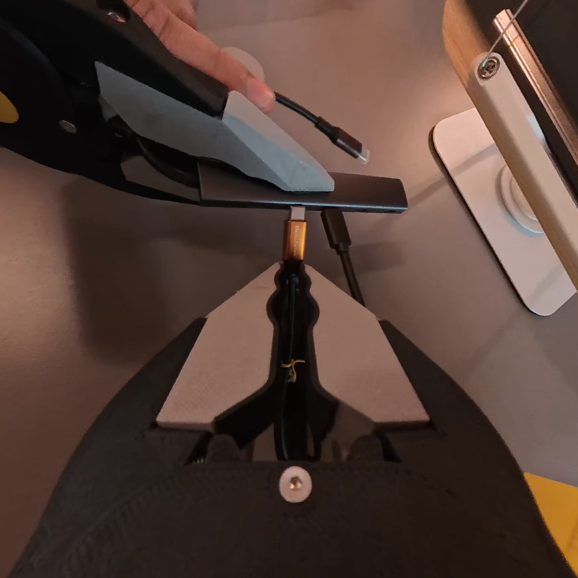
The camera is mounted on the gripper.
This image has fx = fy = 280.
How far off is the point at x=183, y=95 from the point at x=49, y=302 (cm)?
14.8
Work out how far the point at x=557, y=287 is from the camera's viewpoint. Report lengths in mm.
286
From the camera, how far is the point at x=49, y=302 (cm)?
16.9
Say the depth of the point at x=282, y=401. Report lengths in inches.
6.3
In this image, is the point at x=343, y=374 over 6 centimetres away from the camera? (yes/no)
yes
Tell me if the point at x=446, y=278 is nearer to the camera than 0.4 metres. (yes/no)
yes
